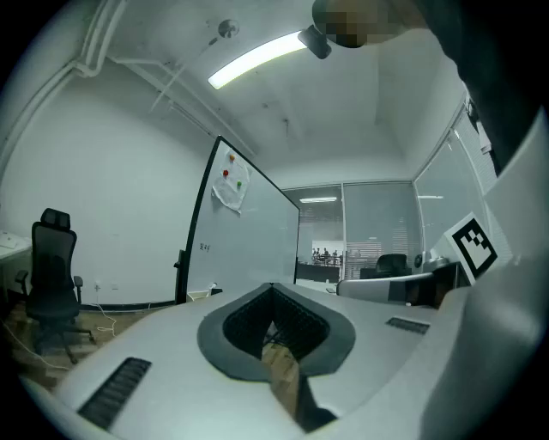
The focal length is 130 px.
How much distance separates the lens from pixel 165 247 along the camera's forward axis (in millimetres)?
1513

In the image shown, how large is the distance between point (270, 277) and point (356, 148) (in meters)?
2.749

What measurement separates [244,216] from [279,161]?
2536 millimetres

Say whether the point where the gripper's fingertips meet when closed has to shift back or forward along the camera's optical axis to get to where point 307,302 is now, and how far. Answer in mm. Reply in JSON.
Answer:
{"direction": "back", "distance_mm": 37}

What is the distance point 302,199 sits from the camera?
89.57 inches

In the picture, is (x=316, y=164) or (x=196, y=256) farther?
(x=316, y=164)

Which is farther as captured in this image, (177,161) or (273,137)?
(273,137)

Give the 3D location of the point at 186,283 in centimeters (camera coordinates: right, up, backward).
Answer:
(-29.0, -21.5, -36.8)

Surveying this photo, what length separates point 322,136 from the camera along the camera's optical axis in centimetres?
240.1

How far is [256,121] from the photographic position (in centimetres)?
221.3

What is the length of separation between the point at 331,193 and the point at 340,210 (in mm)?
327

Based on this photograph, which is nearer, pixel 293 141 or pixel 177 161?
pixel 177 161

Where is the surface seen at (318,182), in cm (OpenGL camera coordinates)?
(85.3, 68.2, -222.3)

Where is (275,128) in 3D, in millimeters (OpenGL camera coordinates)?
(84, 1905, -2356)

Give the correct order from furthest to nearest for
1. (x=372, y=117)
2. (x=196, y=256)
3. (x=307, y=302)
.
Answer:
(x=372, y=117) → (x=196, y=256) → (x=307, y=302)

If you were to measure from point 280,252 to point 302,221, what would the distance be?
1.305m

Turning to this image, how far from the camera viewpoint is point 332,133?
229.4cm

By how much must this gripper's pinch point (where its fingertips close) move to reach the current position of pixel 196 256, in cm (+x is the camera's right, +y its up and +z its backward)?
(-27.4, -7.6, -30.4)

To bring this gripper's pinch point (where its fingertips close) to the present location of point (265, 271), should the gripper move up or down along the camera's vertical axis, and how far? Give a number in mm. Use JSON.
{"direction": "down", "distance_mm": 272}

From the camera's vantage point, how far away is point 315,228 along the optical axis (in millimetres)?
2033

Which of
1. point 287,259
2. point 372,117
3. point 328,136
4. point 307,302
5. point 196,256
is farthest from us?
point 328,136

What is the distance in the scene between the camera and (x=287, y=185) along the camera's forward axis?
2503mm

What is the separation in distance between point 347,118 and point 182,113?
3023 millimetres

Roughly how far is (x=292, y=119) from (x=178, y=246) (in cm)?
295.0

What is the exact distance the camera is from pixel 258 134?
99.88 inches

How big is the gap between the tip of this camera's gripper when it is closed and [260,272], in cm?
68.7

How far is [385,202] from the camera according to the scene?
1.639 metres
